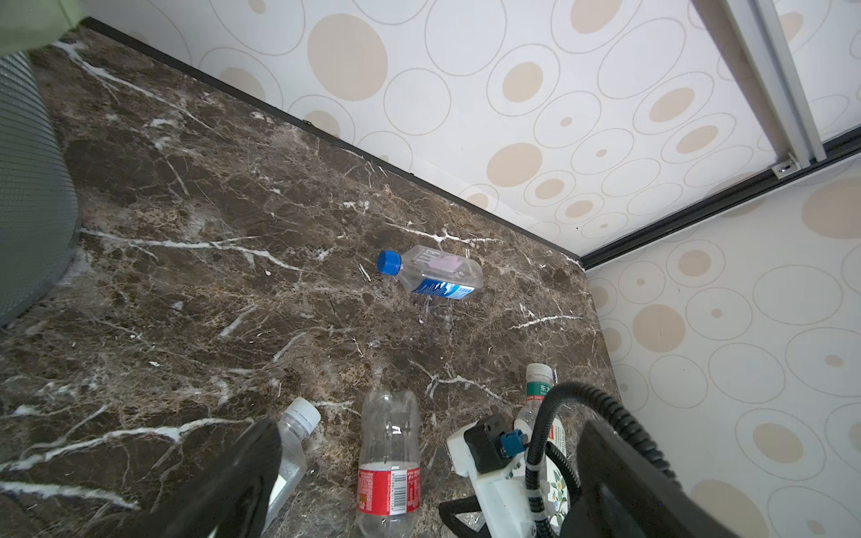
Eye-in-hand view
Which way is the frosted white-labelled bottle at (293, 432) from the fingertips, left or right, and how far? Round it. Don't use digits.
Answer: Left by eleven centimetres
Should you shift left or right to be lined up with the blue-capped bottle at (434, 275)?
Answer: Right
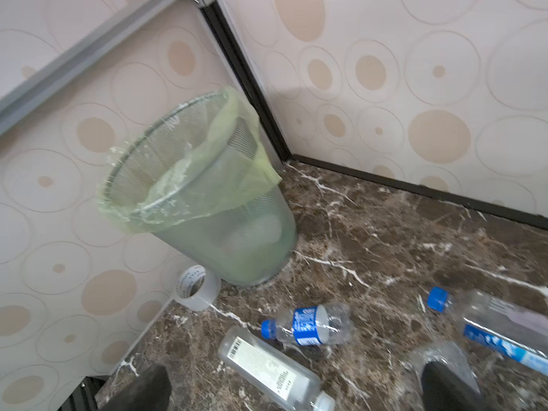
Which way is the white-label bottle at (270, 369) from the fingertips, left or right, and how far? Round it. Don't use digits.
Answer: Left by three centimetres
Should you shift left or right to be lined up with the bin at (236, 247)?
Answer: Left
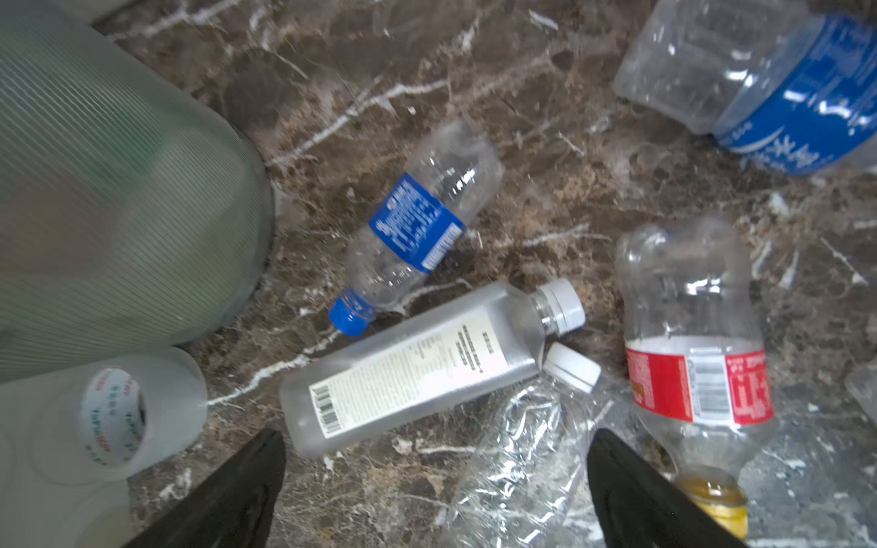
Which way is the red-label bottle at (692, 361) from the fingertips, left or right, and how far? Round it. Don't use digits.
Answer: Right by thirteen centimetres
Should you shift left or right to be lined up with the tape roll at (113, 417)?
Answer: Left
